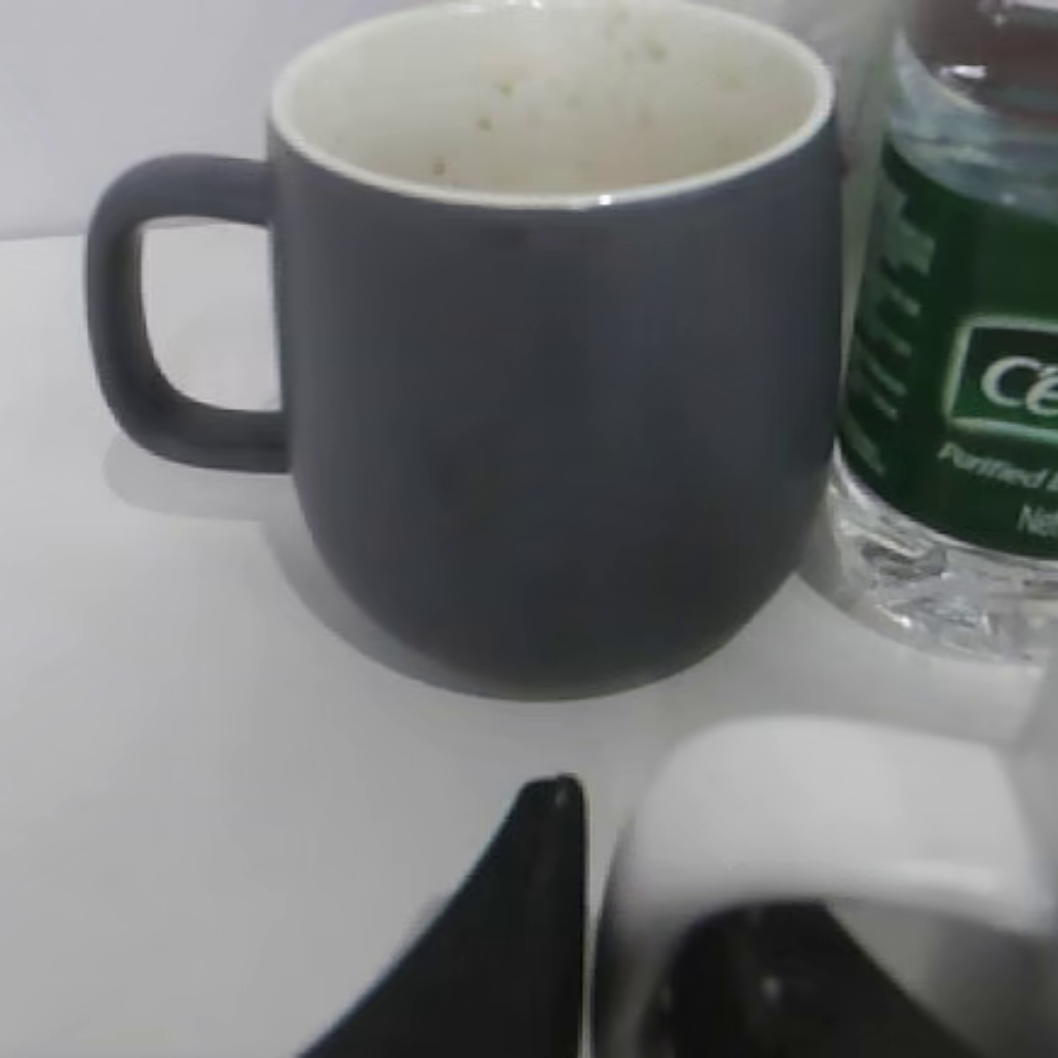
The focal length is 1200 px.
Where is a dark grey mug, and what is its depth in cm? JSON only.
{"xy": [552, 366], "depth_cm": 14.9}
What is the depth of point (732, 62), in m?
0.185
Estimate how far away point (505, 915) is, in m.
0.090
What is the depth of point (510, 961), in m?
0.083
